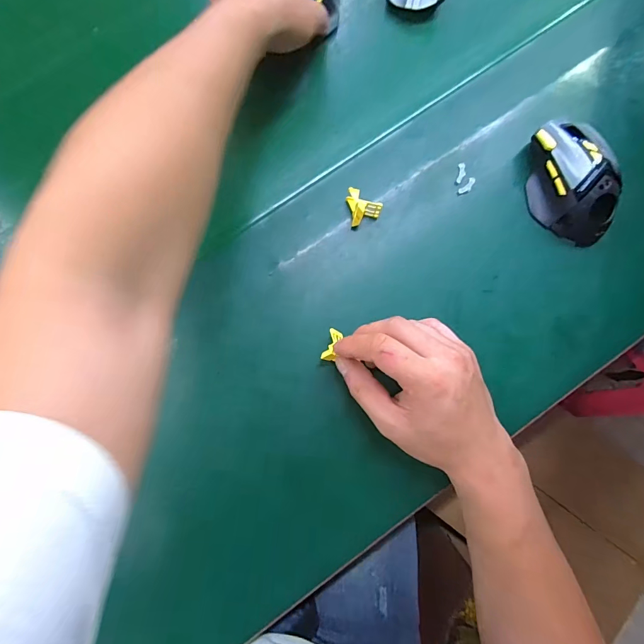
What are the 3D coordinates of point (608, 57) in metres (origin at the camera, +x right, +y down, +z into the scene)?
(0.293, -0.272, 0.400)

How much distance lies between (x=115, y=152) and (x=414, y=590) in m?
0.55

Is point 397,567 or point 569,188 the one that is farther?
point 397,567

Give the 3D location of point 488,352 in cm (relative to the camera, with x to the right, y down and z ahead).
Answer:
(15.3, 2.8, 35.2)

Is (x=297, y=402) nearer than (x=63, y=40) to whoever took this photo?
Yes

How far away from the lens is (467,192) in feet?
1.23

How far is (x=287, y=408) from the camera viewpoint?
1.119 ft

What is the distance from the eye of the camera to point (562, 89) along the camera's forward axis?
0.39 m

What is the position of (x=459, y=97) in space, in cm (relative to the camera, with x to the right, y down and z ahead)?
(13.6, -22.4, 38.2)

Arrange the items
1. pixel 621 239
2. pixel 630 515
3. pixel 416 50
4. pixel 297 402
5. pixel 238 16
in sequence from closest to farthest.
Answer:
1. pixel 238 16
2. pixel 297 402
3. pixel 621 239
4. pixel 416 50
5. pixel 630 515

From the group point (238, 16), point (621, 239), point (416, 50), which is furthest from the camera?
point (416, 50)

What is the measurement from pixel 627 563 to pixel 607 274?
767mm

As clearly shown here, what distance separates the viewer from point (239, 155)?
374mm

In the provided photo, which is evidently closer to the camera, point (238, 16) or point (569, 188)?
point (238, 16)

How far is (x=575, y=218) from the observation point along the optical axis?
0.36 meters

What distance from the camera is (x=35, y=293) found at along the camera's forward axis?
15.6 centimetres

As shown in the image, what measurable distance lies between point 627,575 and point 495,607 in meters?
0.75

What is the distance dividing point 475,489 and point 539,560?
0.204 ft

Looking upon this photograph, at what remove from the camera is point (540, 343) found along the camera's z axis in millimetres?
356

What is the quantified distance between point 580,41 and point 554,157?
15.6 cm

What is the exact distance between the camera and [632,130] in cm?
38.5

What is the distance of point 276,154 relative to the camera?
0.39 m

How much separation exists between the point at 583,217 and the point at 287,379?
31.2cm
